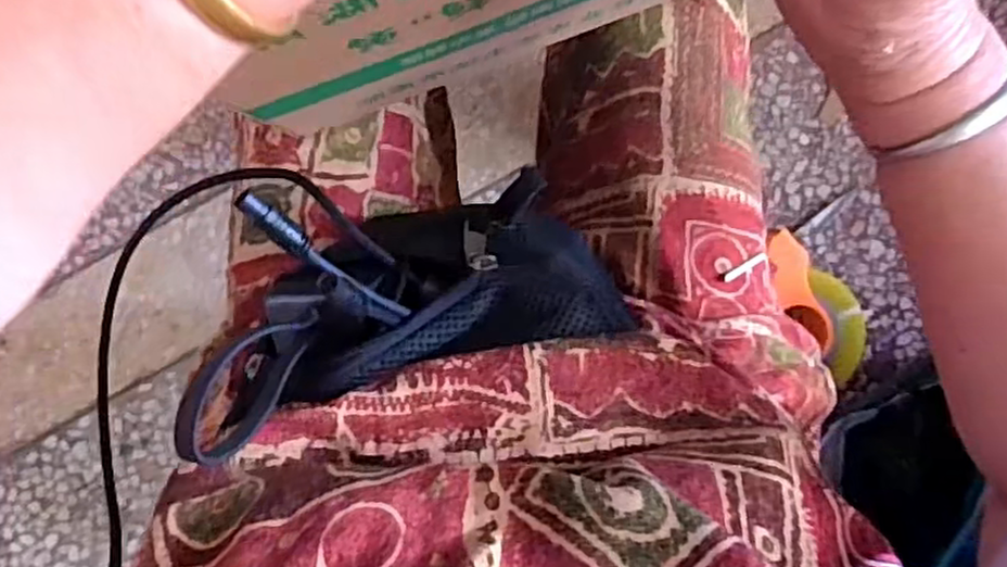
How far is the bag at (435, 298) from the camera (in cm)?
36.3
